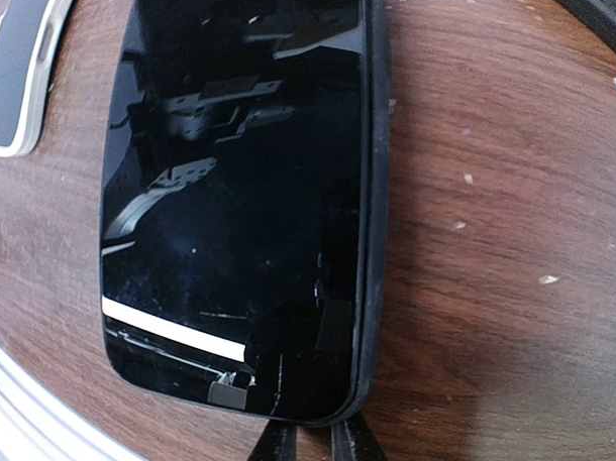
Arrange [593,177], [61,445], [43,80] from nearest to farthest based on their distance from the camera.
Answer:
[593,177] → [43,80] → [61,445]

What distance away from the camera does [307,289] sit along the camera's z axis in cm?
7.3

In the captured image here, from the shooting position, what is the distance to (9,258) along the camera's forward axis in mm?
134

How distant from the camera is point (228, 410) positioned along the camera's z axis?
8.0 centimetres

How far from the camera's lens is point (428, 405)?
0.09m

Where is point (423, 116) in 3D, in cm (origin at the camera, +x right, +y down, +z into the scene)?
(3.0, -3.0, 8.2)

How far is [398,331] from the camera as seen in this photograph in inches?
3.44

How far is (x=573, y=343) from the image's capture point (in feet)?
0.24

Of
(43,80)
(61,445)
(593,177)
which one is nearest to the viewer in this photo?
(593,177)

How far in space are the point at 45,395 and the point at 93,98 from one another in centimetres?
15.7

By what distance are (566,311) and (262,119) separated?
9.5cm

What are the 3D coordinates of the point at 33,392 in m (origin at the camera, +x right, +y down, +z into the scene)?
(-0.159, 0.094, 0.138)

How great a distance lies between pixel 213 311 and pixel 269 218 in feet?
0.09

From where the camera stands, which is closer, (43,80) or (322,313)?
(322,313)

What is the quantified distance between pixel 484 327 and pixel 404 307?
2.3cm

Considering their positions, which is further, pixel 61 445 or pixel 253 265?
pixel 61 445

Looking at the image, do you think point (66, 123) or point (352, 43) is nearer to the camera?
point (352, 43)

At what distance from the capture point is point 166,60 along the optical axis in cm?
8.3

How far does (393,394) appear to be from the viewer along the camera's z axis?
0.09 meters

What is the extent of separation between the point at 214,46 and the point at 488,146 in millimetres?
76

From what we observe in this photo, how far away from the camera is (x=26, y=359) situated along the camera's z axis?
0.14m

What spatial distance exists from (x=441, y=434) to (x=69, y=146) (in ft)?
0.56

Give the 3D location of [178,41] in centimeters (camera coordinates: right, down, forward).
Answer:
(-3.7, -5.3, 8.2)
